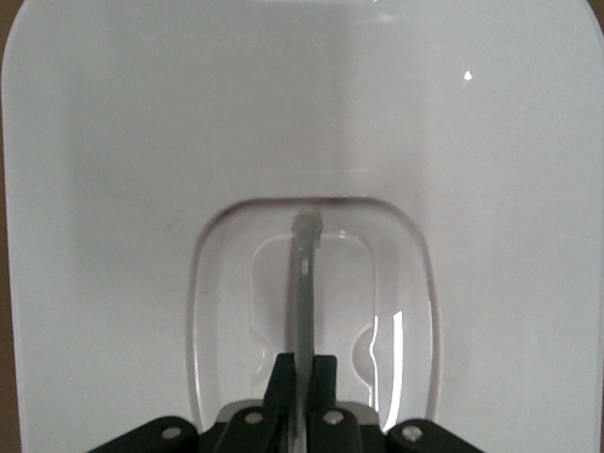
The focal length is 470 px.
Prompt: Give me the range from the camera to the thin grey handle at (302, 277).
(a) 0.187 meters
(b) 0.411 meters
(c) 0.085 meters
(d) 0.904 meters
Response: a

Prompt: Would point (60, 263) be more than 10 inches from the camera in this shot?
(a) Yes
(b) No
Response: b

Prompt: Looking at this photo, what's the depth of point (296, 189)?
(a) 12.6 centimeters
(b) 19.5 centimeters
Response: b

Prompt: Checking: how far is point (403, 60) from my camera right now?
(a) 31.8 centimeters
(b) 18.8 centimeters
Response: b

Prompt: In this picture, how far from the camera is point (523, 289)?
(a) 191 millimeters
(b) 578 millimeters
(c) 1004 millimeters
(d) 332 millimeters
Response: a

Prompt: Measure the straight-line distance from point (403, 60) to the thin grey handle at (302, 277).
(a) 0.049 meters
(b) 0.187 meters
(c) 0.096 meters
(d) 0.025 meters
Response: c

